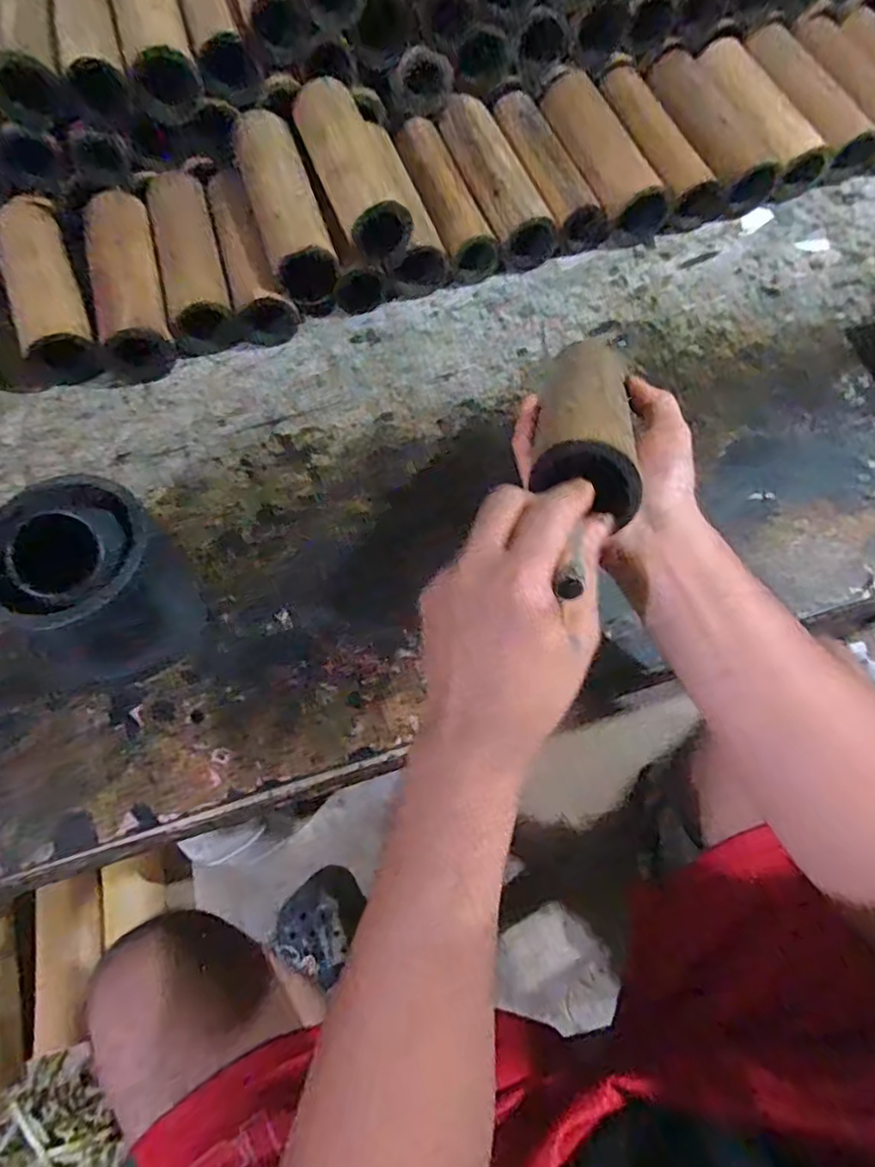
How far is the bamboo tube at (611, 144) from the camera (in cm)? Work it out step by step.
Edge pixels: (558, 76), (654, 233)
Real size ≈ 17.5 cm
Size in pixels = √((654 − 558)² + (233 − 76)²) = 184 px
Focal length ≈ 640 px
Distance from the camera = focal length × real size / size in pixels = 640 × 17.5 / 184 = 60.9 cm
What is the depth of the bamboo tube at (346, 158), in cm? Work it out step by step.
Edge pixels: (307, 83), (393, 255)
Real size ≈ 16.3 cm
Size in pixels = √((393 − 307)² + (255 − 83)²) = 192 px
Distance from the camera = focal length × real size / size in pixels = 640 × 16.3 / 192 = 54.3 cm
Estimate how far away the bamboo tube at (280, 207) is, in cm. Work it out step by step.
Edge pixels: (250, 110), (318, 304)
Real size ≈ 17.5 cm
Size in pixels = √((318 − 250)² + (304 − 110)²) = 206 px
Distance from the camera = focal length × real size / size in pixels = 640 × 17.5 / 206 = 54.4 cm
